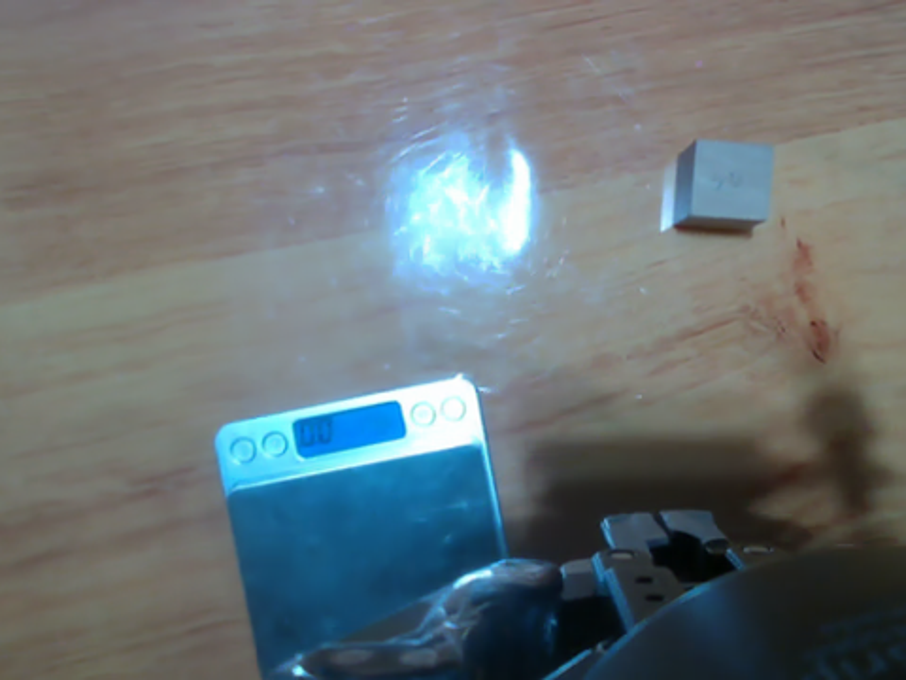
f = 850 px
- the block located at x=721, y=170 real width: 3.2 cm
